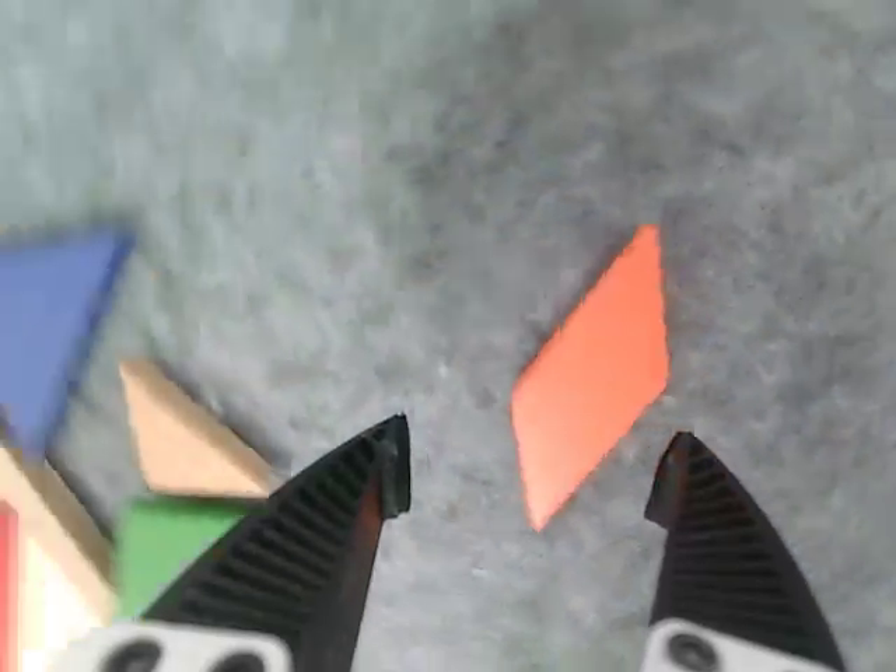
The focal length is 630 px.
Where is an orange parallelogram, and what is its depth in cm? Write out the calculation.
Pixel: (591, 375)
Edge pixels: (547, 338), (640, 414)
Apparent size = sqrt((640 - 547)^2 + (414 - 338)^2) = 120 px
Actual size ≈ 2.8 cm
Depth = focal length * actual size / apparent size = 630 * 2.8 / 120 = 14.7 cm
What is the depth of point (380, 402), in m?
0.160
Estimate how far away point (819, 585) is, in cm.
15.8
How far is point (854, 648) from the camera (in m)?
0.161
